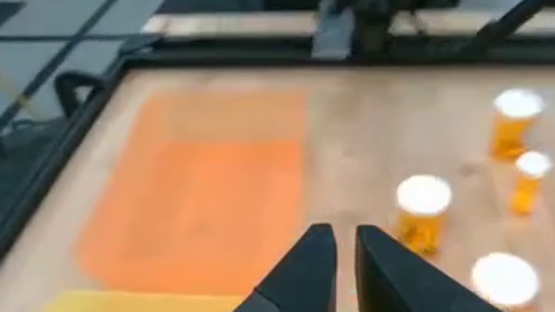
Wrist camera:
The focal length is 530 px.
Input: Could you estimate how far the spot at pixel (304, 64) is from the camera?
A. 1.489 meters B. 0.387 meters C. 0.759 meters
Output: C. 0.759 meters
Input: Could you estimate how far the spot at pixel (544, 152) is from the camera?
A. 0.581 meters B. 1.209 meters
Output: A. 0.581 meters
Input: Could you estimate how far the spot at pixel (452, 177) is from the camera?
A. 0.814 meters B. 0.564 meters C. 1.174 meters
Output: B. 0.564 meters
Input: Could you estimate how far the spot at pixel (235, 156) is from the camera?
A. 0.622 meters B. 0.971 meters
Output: A. 0.622 meters
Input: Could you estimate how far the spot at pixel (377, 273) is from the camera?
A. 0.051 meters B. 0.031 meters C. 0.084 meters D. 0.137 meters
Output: C. 0.084 meters
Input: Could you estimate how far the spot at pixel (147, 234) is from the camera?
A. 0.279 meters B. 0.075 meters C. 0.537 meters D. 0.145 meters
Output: C. 0.537 meters
